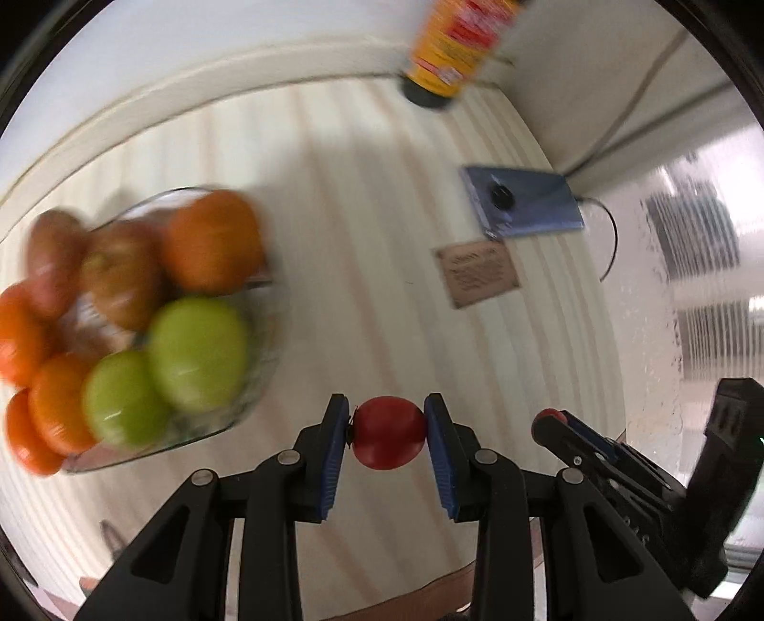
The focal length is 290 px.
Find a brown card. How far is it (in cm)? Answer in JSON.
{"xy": [478, 270], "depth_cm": 22.5}
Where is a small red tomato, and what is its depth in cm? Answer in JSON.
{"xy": [388, 425], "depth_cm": 10.3}
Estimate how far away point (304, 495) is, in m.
0.064
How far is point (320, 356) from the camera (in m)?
0.186
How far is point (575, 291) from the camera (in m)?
0.258
